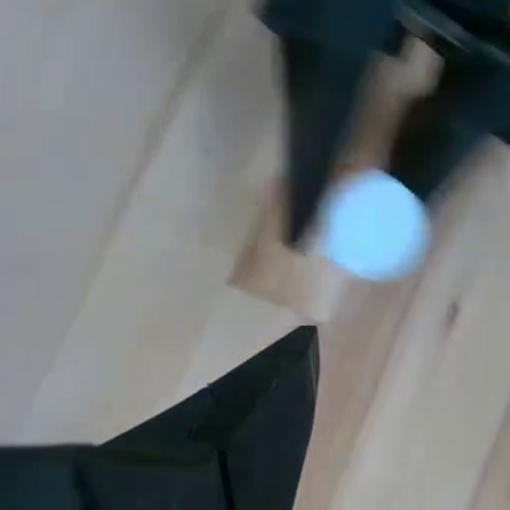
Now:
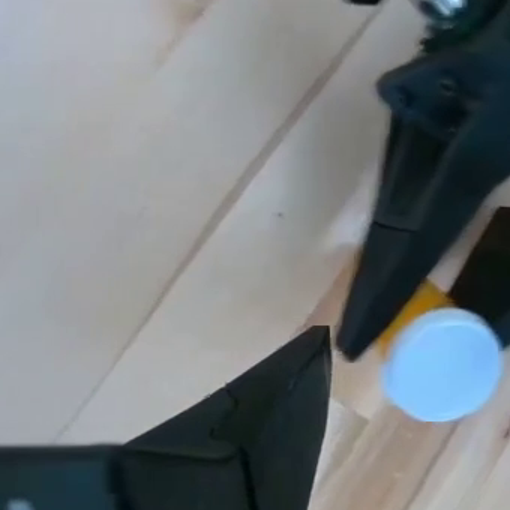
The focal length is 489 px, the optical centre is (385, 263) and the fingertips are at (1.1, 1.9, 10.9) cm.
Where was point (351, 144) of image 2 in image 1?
[253, 81]
